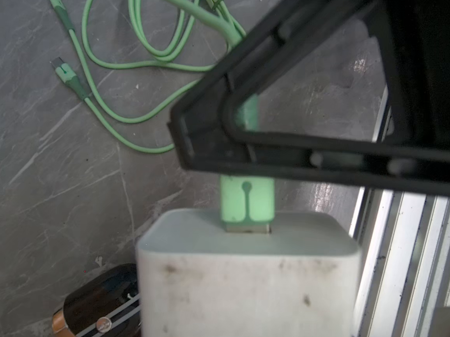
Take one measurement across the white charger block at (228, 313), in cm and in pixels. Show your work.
True size: about 4.9 cm
Edge pixels: (141, 313), (351, 313)
Apparent size = 351 - 141 = 210 px
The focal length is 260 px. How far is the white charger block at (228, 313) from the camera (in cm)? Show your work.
Depth = focal length * true size / apparent size = 260 * 4.9 / 210 = 6.1 cm
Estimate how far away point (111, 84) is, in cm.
21.2
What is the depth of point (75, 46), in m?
0.210
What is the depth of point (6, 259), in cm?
21.0
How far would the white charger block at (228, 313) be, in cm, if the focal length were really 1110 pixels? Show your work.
Depth = focal length * true size / apparent size = 1110 * 4.9 / 210 = 25.9 cm
